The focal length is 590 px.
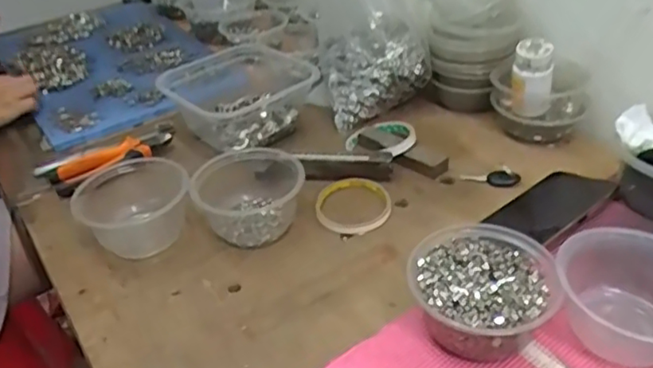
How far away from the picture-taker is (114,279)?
58.3 centimetres

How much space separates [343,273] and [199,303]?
13.7 cm

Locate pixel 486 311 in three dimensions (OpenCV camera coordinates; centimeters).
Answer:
(11.8, 9.4, 43.5)

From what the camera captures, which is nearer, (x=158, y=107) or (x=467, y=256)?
(x=467, y=256)

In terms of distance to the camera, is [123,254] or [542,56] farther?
[542,56]

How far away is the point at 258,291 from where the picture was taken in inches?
21.79

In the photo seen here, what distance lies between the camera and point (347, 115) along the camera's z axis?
78.4 centimetres

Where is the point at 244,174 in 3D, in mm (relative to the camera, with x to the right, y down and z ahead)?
(-92, -11, 657)

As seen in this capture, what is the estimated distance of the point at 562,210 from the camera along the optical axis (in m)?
0.707

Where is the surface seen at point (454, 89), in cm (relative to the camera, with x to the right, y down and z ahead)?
(17.1, -12.6, 78.8)

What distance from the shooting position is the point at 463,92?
0.783 metres

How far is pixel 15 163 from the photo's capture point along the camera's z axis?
2.498ft

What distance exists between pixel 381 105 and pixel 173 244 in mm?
352

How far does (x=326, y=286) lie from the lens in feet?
1.818

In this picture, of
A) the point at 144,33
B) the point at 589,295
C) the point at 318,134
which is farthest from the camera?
the point at 144,33

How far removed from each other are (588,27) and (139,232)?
0.569 metres

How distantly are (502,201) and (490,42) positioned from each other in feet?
0.779

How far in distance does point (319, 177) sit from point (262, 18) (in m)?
0.505

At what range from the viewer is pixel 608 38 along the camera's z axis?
2.298ft

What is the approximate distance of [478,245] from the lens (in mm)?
497

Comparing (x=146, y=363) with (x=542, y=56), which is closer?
(x=146, y=363)

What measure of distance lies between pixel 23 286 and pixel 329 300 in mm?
620

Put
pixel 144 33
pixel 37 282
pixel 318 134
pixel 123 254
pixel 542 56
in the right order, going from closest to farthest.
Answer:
pixel 123 254
pixel 542 56
pixel 318 134
pixel 37 282
pixel 144 33
